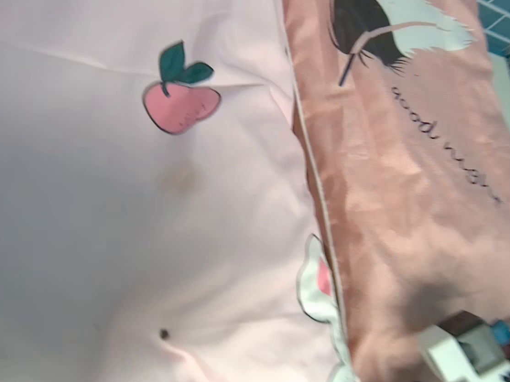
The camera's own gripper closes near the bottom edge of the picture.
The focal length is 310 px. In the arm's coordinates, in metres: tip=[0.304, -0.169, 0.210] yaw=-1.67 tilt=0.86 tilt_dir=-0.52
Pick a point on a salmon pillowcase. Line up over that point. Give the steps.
Salmon pillowcase: at (439, 238)
Where the gripper would land: (213, 344)
Offset right in the image ≈ 0.210 m
Offset up in the image ≈ 0.072 m
Image right, in the arm's axes = (cos(yaw), sin(yaw)) = (cos(-1.67), sin(-1.67)) = (-0.099, -0.995)
Image up, in the arm's axes = (-sin(yaw), cos(yaw)) = (0.995, -0.099)
Move = offset right · image right + offset up · image up = 0.210 · (-0.099, -0.995) + 0.072 · (0.995, -0.099) = (0.051, -0.216) m
New position = tip + move = (0.304, -0.169) + (0.051, -0.216) = (0.355, -0.385) m
Distance to move = √(0.051² + (-0.216)²) = 0.222 m
Lined up already (within 0.02 m)? 0.222 ≥ 0.02, so no
